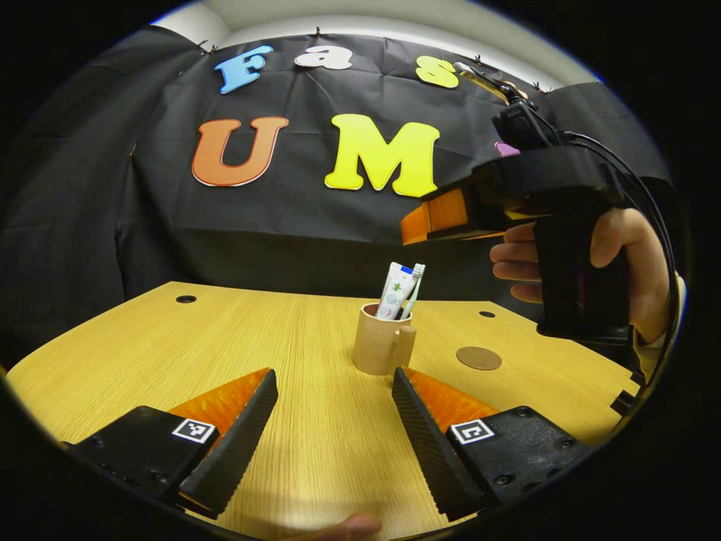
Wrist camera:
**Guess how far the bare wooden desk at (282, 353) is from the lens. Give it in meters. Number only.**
0.327

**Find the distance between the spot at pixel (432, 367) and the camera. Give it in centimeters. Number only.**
33.4

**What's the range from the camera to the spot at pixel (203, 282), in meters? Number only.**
0.605

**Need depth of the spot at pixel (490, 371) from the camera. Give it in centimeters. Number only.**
32.2

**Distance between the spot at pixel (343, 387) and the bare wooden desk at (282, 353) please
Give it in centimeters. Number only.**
11.6

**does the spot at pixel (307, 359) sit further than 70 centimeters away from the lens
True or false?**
False

